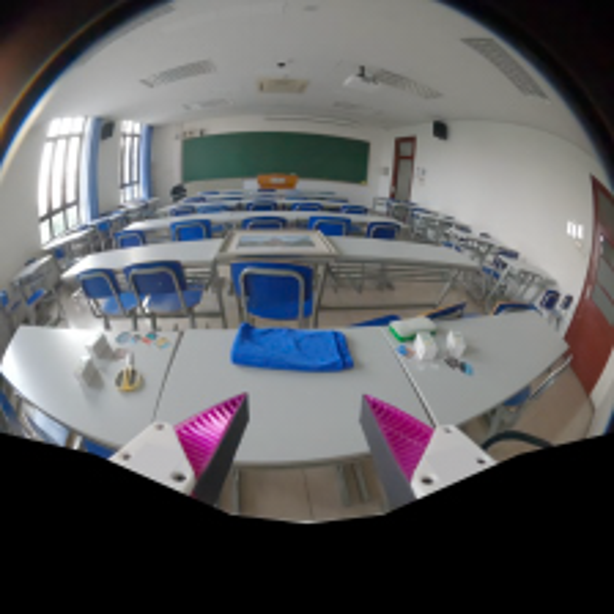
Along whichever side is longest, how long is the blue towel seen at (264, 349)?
It's about 0.296 m long.
